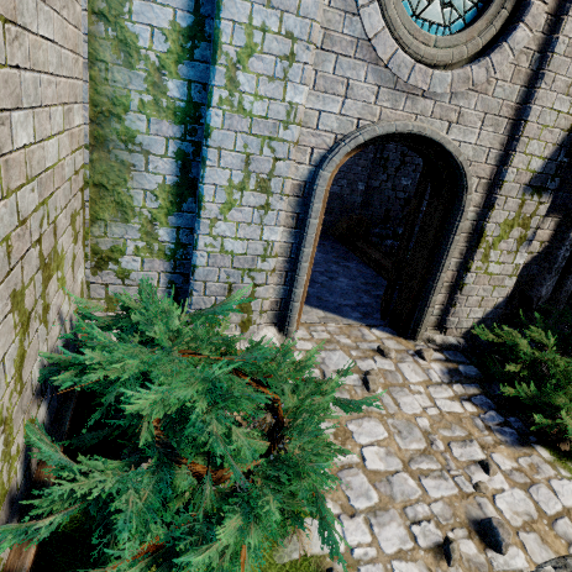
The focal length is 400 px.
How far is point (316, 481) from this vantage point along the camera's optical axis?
2.47 metres

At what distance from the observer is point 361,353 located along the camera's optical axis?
5.37 meters

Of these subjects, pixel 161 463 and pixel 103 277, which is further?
pixel 103 277

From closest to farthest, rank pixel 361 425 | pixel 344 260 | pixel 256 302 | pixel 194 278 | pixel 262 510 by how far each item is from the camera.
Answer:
pixel 262 510 < pixel 361 425 < pixel 194 278 < pixel 256 302 < pixel 344 260

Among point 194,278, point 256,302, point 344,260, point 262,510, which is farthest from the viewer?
point 344,260

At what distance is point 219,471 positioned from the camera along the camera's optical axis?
251 centimetres

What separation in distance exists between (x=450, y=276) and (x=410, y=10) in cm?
337

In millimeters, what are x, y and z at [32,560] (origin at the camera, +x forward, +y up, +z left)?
(2256, -1563, 1442)

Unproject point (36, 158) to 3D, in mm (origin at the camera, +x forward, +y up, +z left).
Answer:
(2371, 757, 1486)

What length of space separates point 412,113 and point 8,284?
433 centimetres

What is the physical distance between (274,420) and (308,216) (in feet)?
8.10

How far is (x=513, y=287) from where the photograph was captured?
20.9 feet

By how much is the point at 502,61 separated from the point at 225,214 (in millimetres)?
3653

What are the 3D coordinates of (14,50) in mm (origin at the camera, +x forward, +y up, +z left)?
(1927, 1139, 1313)

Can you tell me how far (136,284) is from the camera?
15.2ft

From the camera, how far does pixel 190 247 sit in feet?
15.2

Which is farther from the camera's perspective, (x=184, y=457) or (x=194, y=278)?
(x=194, y=278)

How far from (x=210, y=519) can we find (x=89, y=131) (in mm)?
3580

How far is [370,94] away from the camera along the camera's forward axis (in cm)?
435

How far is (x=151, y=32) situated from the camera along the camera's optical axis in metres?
3.67

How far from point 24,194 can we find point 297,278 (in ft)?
10.5

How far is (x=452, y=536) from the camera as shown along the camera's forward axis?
3.39 m
